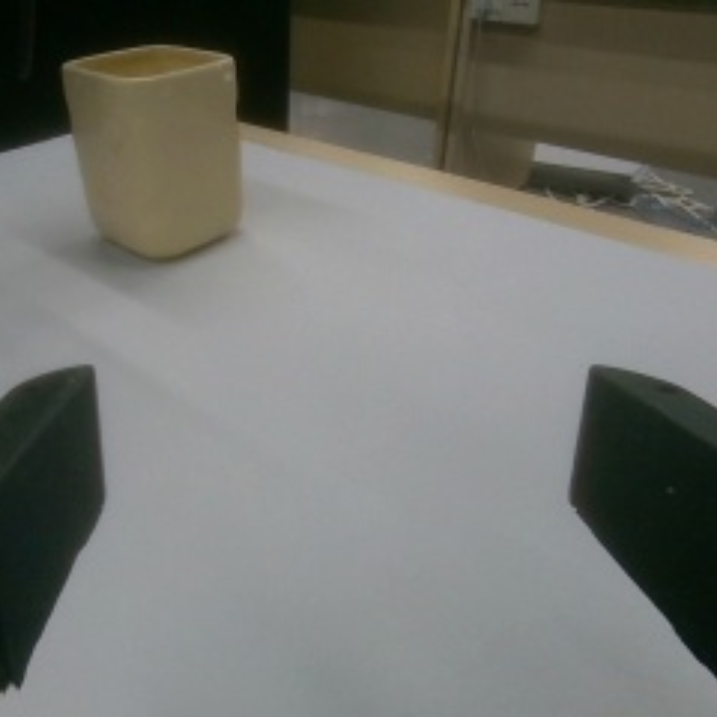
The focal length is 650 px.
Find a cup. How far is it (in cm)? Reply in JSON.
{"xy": [153, 144], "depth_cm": 36.6}
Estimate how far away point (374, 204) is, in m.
0.454
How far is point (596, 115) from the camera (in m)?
1.475
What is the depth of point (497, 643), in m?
0.188
